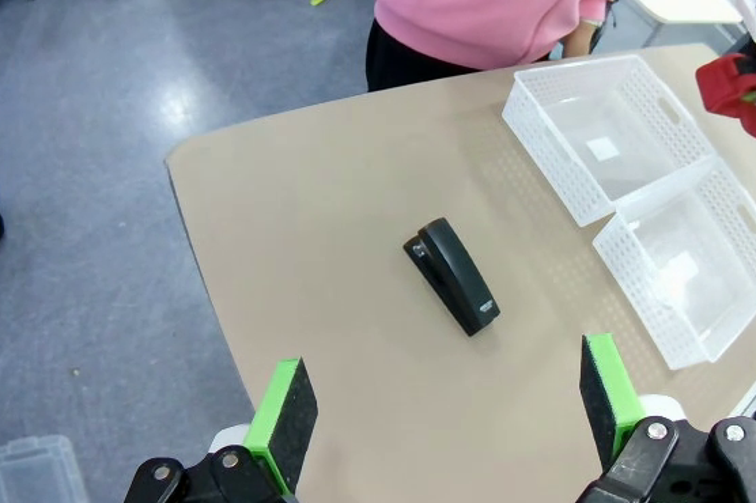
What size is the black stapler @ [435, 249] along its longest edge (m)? 0.112 meters
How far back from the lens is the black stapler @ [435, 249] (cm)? 47.0 centimeters
